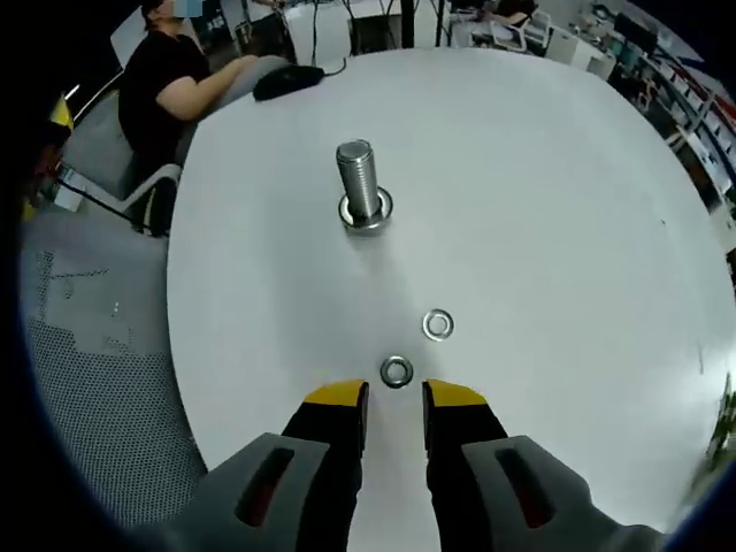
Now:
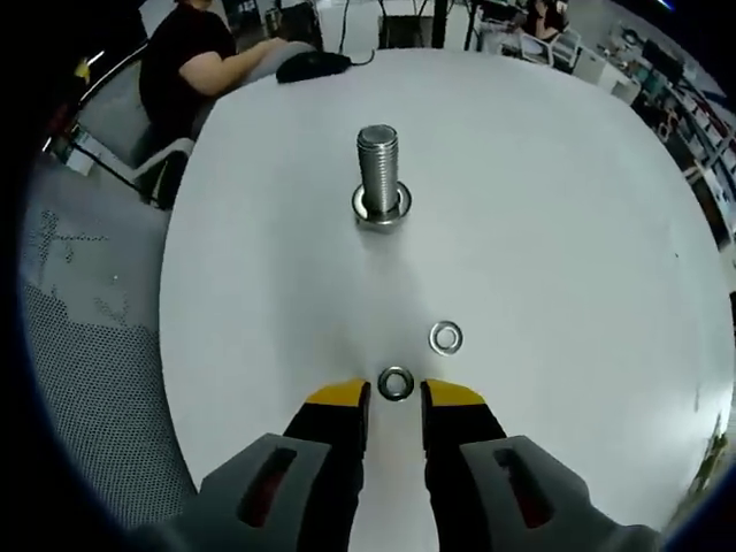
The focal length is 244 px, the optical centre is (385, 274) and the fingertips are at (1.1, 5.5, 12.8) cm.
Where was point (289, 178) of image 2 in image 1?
[277, 194]
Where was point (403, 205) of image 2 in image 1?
[385, 208]
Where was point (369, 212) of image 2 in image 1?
[355, 218]
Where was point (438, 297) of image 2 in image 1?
[428, 289]
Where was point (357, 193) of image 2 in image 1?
[342, 203]
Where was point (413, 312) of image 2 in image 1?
[406, 305]
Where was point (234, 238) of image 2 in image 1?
[231, 255]
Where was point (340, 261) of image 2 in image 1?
[334, 266]
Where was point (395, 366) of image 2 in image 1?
[395, 356]
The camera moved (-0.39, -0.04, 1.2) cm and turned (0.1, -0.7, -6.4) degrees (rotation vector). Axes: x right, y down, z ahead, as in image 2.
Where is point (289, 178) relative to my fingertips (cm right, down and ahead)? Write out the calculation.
Same point in image 1: (277, 194)
Lens distortion: too large to triangulate
Depth by eye ≈ 17.8 cm
Right of the camera ≈ -7.9 cm
Down from the camera ≈ -7.9 cm
Offset = (right, down, depth) - fingertips = (-7.9, -7.9, 17.8) - (1.1, 5.5, 12.8) = (-9.0, -13.4, 5.0) cm
If I closed now, would that point be between the fingertips? no
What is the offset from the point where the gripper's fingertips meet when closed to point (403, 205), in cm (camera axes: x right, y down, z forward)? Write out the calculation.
Same point in image 1: (385, 208)
Lens distortion: small
Without the rotation = (385, 208) rotated by (-0.1, 0.7, 6.4) degrees = (395, 209)
Parallax in x = 395 - 403 = -8 px, too small to triangulate
Depth by eye ≈ 14.3 cm
Right of the camera ≈ 1.1 cm
Down from the camera ≈ -4.2 cm
Offset = (right, down, depth) - fingertips = (1.1, -4.2, 14.3) - (1.1, 5.5, 12.8) = (0.0, -9.7, 1.5) cm
If I closed now, would that point be between the fingertips? no
